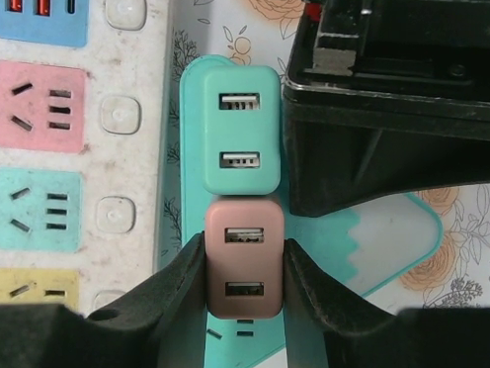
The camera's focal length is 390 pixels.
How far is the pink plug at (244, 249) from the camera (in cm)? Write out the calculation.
Actual size: about 4.0 cm
Edges: (244, 198), (244, 319)
Size in the image = 319 - 198 = 121 px
Distance = focal length * actual size / size in the image = 390 * 4.0 / 121 = 12.9 cm
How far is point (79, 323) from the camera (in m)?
0.039
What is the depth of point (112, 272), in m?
0.169
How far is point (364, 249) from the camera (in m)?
0.172
